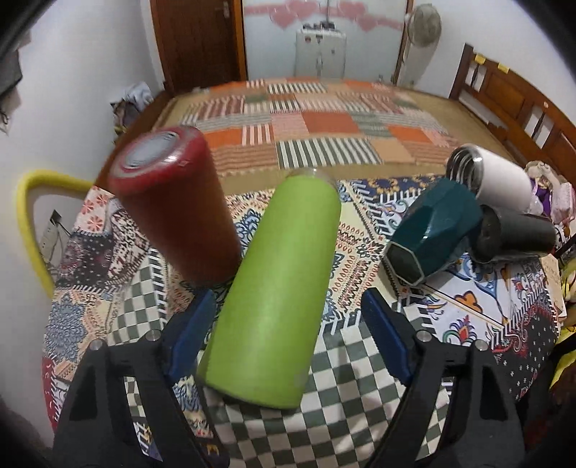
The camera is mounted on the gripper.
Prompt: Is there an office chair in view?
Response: No

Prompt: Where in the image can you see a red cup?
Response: x=173, y=205

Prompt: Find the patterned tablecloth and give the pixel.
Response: x=360, y=378

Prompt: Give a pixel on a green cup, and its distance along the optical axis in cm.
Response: x=274, y=288, 12.2 cm

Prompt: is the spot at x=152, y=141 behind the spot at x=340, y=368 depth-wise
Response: No

